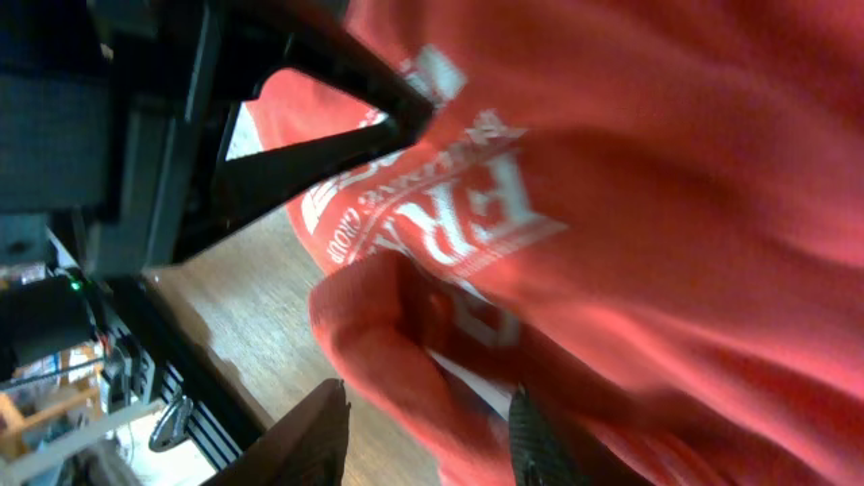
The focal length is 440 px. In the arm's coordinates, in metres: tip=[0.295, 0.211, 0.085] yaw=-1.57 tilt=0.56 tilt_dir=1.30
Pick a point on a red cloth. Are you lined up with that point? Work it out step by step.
Red cloth: pixel (623, 189)
Spot straight below the gripper: (544, 281)
Offset right in the image ≈ 0.024 m
Offset up in the image ≈ 0.038 m
Image right, in the arm's axes = (cos(yaw), sin(yaw)) = (cos(-1.57), sin(-1.57)) = (0.001, -1.000)
Image up, in the arm's axes = (-sin(yaw), cos(yaw)) = (1.000, 0.001)
Move = offset right × image right + offset up × image up = 0.024 × (0.001, -1.000) + 0.038 × (1.000, 0.001) = (0.038, -0.024) m
Goal = tip + move = (0.295, 0.211) + (0.038, -0.024) = (0.333, 0.187) m
Length of the move = √(0.038² + (-0.024)²) = 0.045 m
Lined up (within 0.02 m)? 0.045 ≥ 0.02, so no
